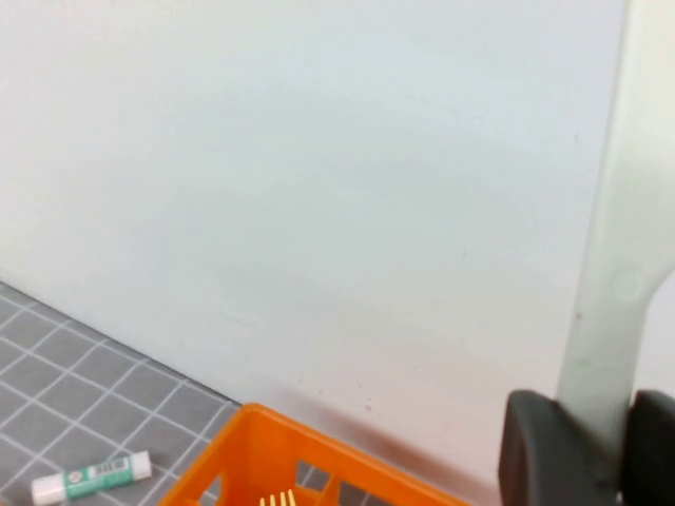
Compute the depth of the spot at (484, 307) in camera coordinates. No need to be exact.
39 cm.
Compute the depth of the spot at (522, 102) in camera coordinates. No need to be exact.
31 cm.
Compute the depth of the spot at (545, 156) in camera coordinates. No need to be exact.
32 cm.
